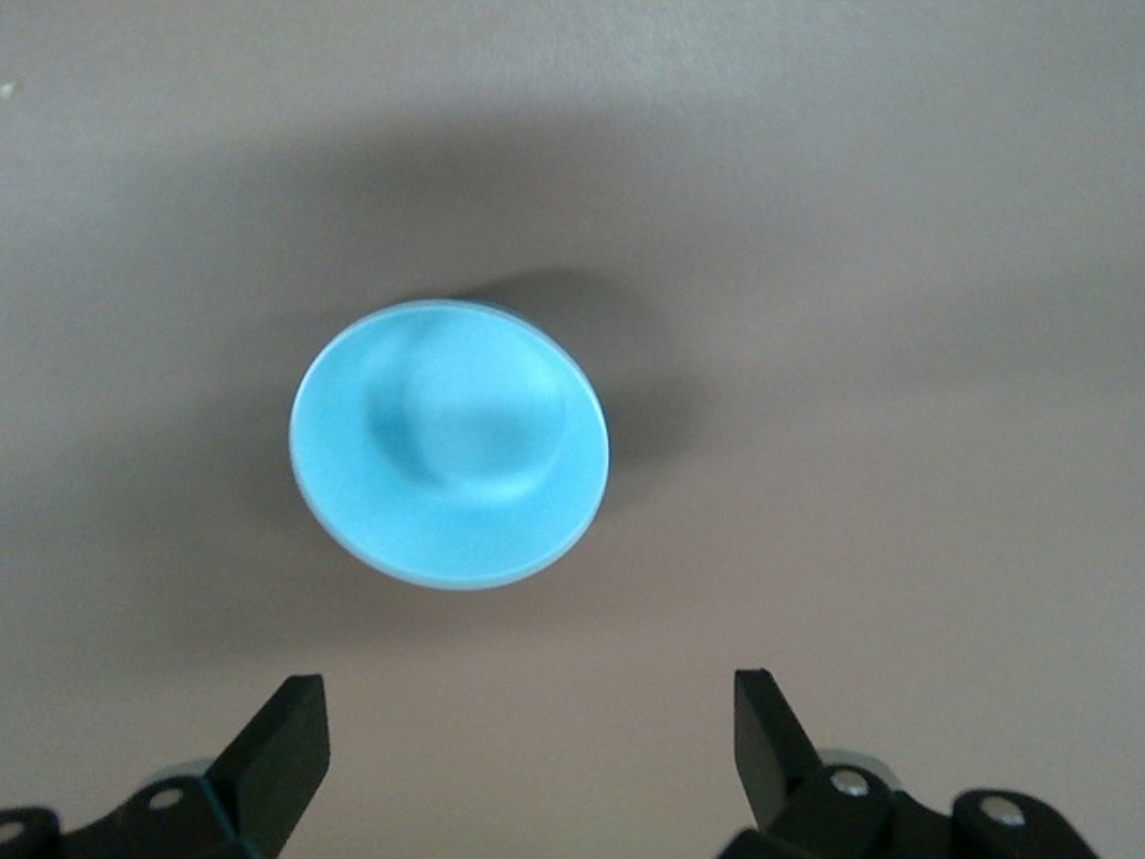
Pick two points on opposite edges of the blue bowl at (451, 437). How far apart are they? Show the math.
Physical size ≈ 12.4 cm
Opposite edges: (290, 444), (607, 444)
Size in the image = 607 - 290 = 317 px
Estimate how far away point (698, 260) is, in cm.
27.8
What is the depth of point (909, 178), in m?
0.26
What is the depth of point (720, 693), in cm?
37.8
